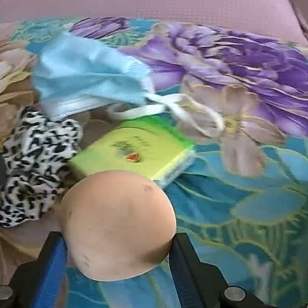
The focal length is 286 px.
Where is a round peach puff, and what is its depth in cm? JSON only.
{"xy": [119, 225], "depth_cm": 10.9}
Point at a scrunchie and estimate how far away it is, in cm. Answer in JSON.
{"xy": [35, 162], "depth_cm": 16.1}
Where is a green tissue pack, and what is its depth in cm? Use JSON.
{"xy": [133, 153], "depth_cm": 16.6}
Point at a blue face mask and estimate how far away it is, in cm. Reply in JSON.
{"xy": [87, 74], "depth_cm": 17.5}
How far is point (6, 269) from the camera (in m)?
0.159
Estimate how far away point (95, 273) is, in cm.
11.5
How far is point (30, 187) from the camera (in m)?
0.158
